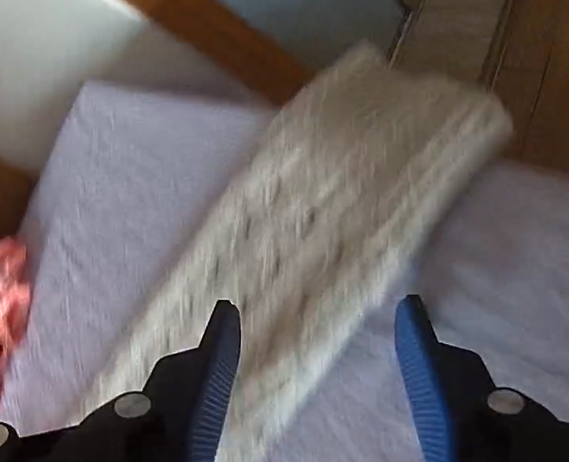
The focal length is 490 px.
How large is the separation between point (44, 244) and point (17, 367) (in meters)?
0.092

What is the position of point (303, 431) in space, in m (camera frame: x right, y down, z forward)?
(0.005, 0.056, 0.128)

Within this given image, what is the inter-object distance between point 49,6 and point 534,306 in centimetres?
46.2

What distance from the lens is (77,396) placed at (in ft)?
0.724

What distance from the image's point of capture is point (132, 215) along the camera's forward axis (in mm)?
232

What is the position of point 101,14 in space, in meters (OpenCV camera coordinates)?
(-0.184, -0.207, 0.418)

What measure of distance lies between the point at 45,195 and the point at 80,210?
10.0cm

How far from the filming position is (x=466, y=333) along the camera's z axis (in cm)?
11.0

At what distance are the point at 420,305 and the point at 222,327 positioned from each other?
44 mm

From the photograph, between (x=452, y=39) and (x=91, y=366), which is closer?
(x=91, y=366)

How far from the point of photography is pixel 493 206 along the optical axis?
115 mm

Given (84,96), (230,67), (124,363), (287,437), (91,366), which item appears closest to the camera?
(287,437)

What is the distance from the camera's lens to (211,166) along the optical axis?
0.191 metres

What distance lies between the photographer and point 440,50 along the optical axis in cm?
88.4

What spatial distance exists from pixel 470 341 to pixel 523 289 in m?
0.018

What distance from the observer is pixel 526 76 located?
0.740m

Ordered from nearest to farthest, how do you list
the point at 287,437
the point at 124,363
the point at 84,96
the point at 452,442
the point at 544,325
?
1. the point at 452,442
2. the point at 544,325
3. the point at 287,437
4. the point at 124,363
5. the point at 84,96

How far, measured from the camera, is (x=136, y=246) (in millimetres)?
219

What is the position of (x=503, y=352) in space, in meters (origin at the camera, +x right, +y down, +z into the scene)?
(0.050, 0.029, 0.102)

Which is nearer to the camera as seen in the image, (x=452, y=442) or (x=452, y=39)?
(x=452, y=442)

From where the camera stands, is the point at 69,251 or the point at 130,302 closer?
the point at 130,302

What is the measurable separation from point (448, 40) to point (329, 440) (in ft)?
3.035

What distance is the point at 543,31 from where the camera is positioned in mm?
734
